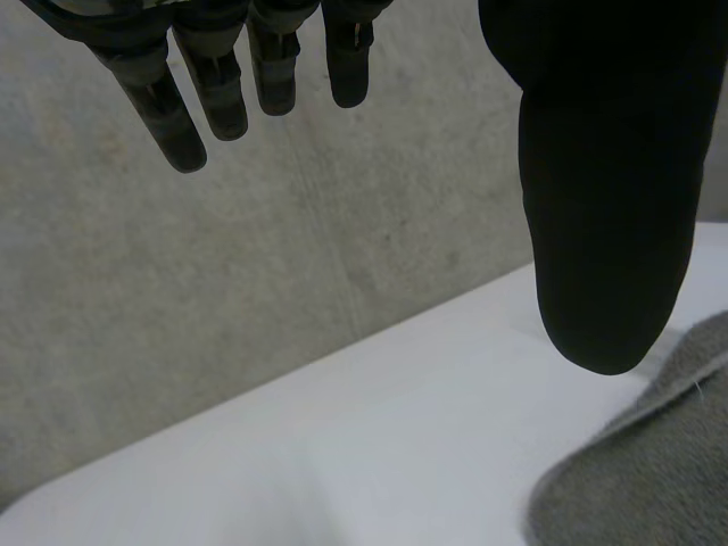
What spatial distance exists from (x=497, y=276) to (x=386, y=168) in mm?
308

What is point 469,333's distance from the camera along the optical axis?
0.687 m

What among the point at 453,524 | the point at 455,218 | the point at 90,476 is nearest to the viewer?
the point at 453,524

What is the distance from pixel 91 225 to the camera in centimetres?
60.0

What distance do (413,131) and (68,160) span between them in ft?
1.671

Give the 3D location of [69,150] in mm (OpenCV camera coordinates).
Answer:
(-385, -165, 578)

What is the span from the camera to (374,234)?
0.756 metres

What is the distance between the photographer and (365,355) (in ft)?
2.344

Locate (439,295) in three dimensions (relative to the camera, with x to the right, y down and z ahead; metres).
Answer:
(0.137, 0.034, 0.821)

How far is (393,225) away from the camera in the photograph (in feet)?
2.514

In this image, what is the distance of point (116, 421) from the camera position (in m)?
0.649

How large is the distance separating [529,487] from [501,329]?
0.311 metres

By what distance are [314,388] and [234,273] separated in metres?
0.211

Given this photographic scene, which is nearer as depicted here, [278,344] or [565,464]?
[565,464]

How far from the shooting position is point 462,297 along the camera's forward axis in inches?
32.47

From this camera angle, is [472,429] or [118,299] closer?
[472,429]

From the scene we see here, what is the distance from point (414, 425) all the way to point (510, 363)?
0.164 metres

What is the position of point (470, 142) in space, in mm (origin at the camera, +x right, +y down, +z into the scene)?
(188, -240, 797)

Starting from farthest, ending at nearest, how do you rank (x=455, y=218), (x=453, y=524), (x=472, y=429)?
(x=455, y=218), (x=472, y=429), (x=453, y=524)

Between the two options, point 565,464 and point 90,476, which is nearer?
point 565,464

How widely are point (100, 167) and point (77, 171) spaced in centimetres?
2.7

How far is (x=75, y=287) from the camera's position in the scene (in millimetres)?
603

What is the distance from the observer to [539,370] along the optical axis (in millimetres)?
563
